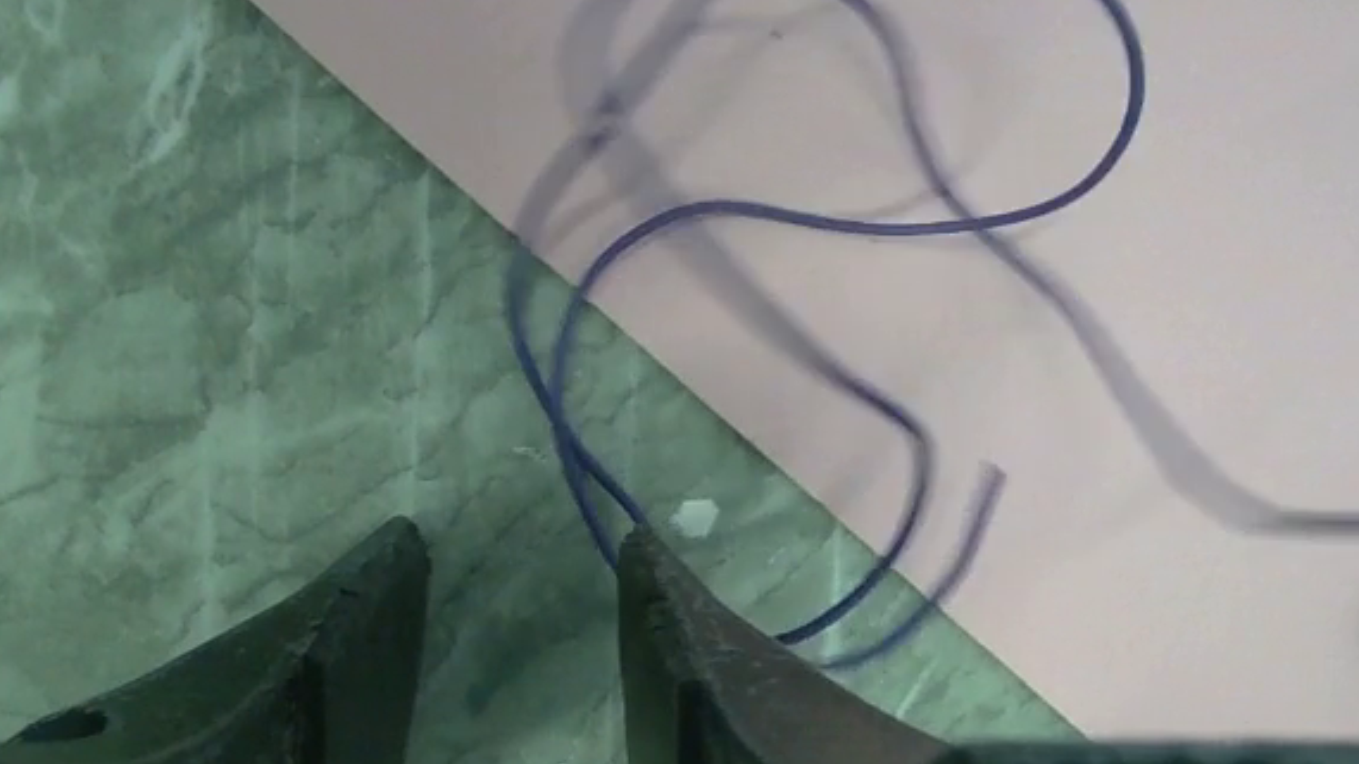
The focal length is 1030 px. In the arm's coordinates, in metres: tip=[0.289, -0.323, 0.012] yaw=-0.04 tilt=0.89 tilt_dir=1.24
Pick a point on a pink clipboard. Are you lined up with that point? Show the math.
Pink clipboard: pixel (1312, 251)
Where the gripper would land if lowered vertically: (497, 534)
Offset right in the image ≈ 0.174 m
Offset up in the image ≈ 0.052 m
Image right, in the arm's axes = (cos(yaw), sin(yaw)) = (cos(-0.04), sin(-0.04)) = (0.999, -0.040)
Image up, in the arm's axes = (-sin(yaw), cos(yaw)) = (0.040, 0.999)
Move = offset right * image right + offset up * image up = 0.174 * (0.999, -0.040) + 0.052 * (0.040, 0.999) = (0.176, 0.045) m
New position = tip + move = (0.289, -0.323) + (0.176, 0.045) = (0.465, -0.278) m
Distance to move = sqrt(0.176^2 + 0.045^2) = 0.182 m
Lined up (within 0.02 m)? 0.182 >= 0.02, so no
